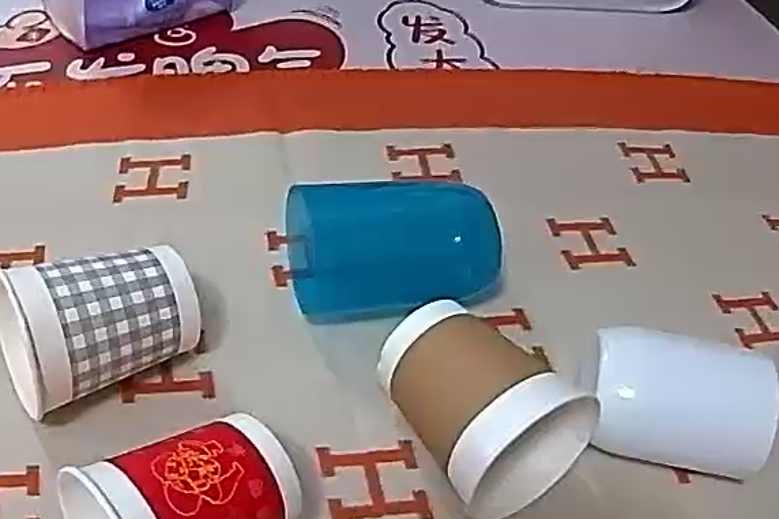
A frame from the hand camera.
As a shutter curtain closes across the frame starting from the left, which is hidden last, the brown paper cup located at <508, 428> or the white cup located at <681, 403>?
a) the white cup b) the brown paper cup
a
With pixel x increasing to the right, is the brown paper cup located at <508, 428>'s x-coordinate minus the image centre's x positive or negative?
a) negative b) positive
b
